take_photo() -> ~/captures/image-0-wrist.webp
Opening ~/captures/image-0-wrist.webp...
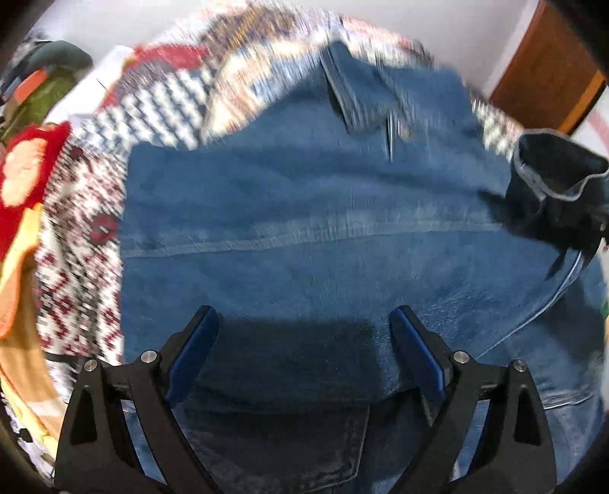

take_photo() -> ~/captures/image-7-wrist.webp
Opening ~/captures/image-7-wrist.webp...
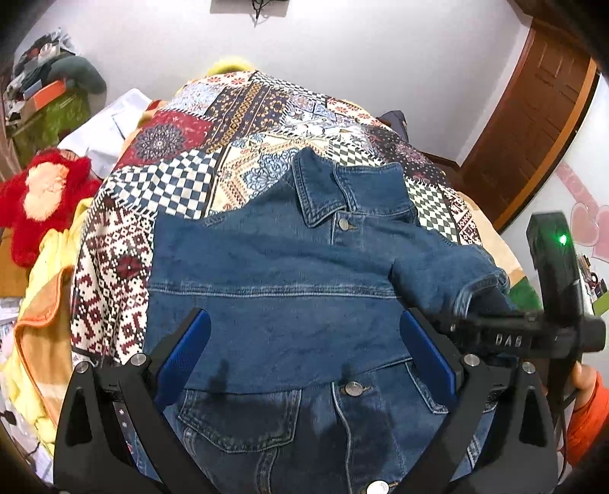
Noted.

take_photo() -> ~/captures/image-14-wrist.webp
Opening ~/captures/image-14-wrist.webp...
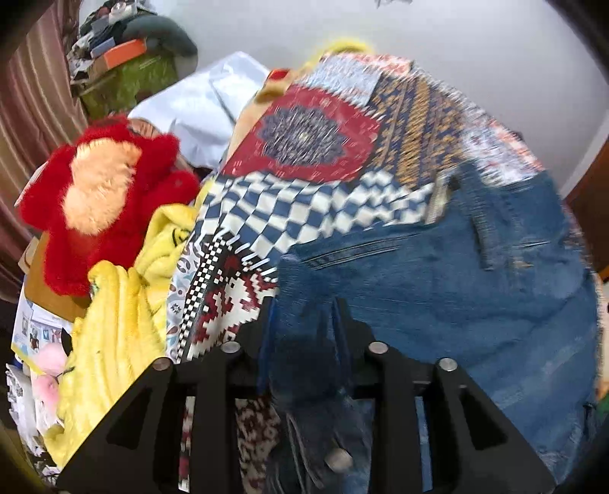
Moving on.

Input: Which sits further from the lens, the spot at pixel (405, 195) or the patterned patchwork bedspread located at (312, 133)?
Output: patterned patchwork bedspread located at (312, 133)
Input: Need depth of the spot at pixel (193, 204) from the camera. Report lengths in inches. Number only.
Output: 11.9
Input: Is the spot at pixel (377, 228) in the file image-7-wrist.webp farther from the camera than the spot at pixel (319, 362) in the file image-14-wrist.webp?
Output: yep
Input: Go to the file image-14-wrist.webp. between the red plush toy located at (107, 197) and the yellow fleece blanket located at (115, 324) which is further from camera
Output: red plush toy
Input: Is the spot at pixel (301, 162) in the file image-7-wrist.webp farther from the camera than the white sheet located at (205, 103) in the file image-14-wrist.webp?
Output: nope
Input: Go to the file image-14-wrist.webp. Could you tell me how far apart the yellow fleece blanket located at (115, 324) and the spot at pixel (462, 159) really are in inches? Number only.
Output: 19.2
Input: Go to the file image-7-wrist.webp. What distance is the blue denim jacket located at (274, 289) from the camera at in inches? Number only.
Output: 9.8
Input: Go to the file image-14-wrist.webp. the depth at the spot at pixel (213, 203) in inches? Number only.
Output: 7.4
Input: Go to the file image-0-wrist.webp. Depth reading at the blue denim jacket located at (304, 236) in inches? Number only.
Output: 5.8
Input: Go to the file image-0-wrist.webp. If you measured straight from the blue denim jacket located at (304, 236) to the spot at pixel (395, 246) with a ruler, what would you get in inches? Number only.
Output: 2.3
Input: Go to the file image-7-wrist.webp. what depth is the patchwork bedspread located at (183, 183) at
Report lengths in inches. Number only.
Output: 12.5
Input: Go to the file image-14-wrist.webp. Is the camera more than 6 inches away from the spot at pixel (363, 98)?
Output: yep
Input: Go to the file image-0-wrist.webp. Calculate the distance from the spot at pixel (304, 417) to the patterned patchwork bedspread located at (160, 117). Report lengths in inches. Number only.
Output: 11.8
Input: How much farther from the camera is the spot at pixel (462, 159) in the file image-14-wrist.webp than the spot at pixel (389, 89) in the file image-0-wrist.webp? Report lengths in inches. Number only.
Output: 4.8
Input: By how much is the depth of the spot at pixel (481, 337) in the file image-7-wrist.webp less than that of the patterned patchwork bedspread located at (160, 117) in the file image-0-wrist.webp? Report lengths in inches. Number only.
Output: 3.1
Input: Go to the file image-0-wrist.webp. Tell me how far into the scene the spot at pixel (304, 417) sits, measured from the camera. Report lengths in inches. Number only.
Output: 4.0
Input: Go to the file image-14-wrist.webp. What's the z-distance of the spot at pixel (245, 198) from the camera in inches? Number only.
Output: 7.6
